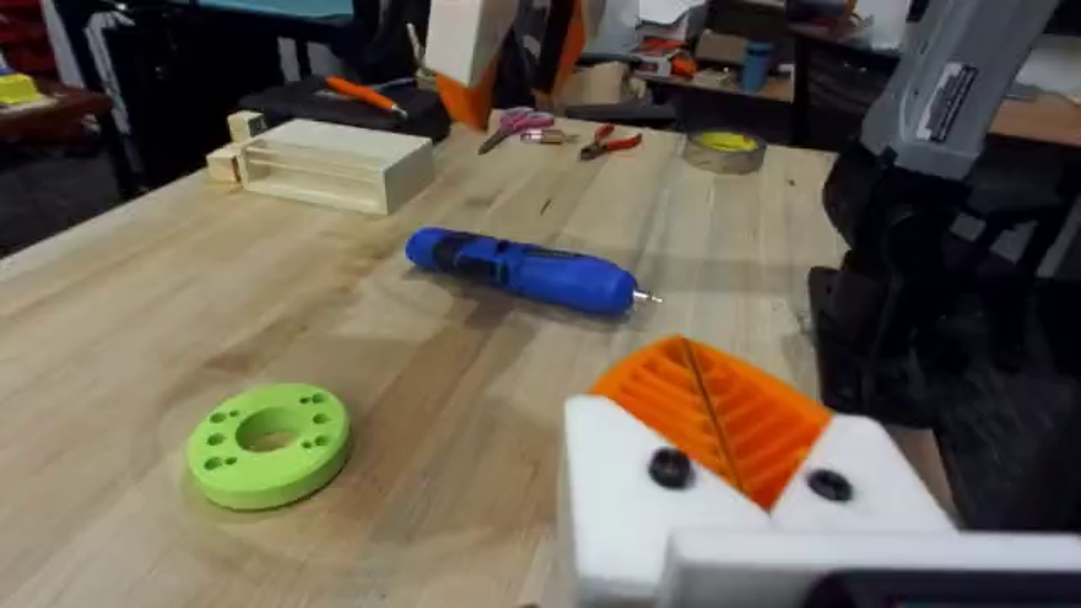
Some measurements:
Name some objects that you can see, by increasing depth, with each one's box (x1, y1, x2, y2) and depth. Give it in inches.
- green plastic ring: [187, 383, 350, 510]; 14.6 in
- blue electric screwdriver: [405, 228, 660, 316]; 19.0 in
- small wooden block: [206, 144, 240, 184]; 27.7 in
- small wooden block: [228, 110, 267, 144]; 28.6 in
- tape roll: [682, 130, 767, 174]; 31.5 in
- orange pen: [326, 76, 409, 118]; 32.4 in
- red pliers: [579, 123, 642, 160]; 33.2 in
- pink scissors: [478, 106, 556, 155]; 36.3 in
- blue cup: [740, 41, 774, 93]; 69.9 in

